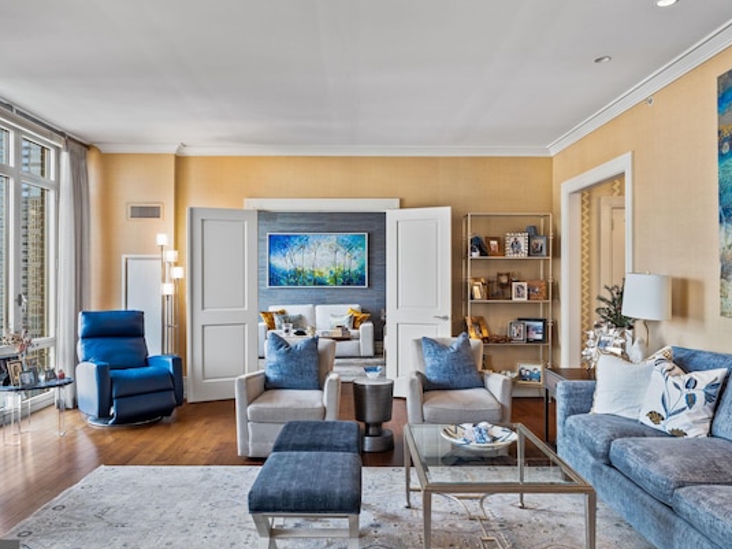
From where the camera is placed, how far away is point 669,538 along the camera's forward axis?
7.52 feet

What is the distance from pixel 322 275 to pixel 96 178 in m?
4.35

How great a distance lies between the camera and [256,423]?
12.8 feet

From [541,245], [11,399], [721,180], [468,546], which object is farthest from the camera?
[541,245]

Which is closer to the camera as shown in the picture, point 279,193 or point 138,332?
point 138,332

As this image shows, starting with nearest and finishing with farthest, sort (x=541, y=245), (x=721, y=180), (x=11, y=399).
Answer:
(x=721, y=180) < (x=11, y=399) < (x=541, y=245)

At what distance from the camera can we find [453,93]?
4453 millimetres

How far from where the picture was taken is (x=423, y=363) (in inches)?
176

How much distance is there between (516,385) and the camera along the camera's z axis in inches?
239

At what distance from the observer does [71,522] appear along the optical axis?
2871 millimetres

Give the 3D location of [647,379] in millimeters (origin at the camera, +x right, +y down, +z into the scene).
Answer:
(1655, 619, 3231)

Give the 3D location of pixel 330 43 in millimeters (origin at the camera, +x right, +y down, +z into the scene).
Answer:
(-226, -1469, 3498)

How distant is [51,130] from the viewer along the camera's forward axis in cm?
538

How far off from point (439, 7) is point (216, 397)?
4.43m

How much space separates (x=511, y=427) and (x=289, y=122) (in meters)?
3.53

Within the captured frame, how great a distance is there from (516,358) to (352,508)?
4.39 m

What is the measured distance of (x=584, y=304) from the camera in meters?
5.85

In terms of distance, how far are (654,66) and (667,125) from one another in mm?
419

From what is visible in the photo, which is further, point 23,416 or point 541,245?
point 541,245

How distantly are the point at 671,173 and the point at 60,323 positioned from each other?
18.4 feet

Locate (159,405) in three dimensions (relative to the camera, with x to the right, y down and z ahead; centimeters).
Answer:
(-185, 117, 489)

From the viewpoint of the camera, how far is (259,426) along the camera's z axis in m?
3.90

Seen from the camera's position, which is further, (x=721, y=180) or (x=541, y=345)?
(x=541, y=345)
